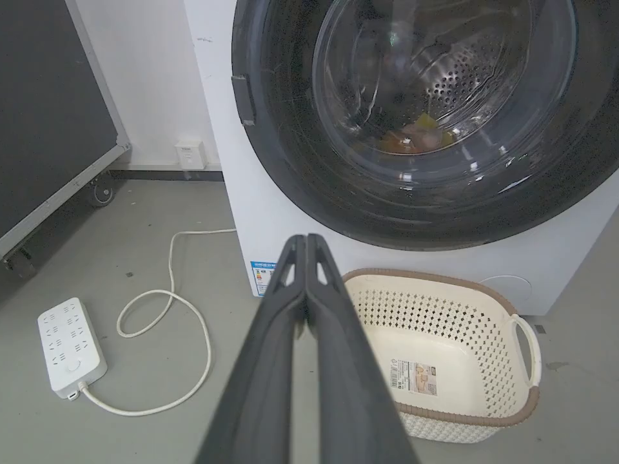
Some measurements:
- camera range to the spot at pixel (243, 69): 38.1 cm
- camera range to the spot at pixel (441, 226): 47.0 cm
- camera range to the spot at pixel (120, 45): 94.6 cm
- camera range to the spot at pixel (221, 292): 77.5 cm
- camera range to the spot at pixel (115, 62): 98.2 cm
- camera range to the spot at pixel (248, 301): 74.7 cm
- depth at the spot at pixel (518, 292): 59.1 cm
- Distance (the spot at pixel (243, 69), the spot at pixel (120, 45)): 85.2 cm
